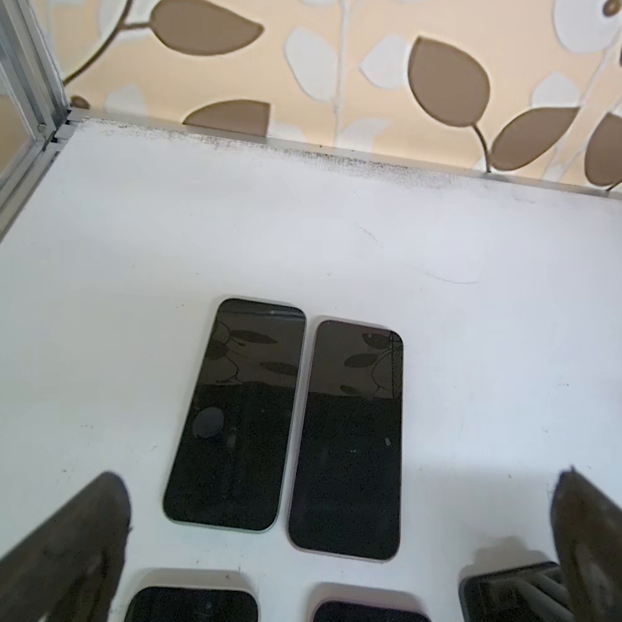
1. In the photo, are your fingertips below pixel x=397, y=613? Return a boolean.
false
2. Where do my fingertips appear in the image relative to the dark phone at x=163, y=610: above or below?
above
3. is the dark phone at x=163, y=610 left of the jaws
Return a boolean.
true
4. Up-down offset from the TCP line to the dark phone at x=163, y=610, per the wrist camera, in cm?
17.6 down
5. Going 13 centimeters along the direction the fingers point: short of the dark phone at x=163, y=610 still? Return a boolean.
false
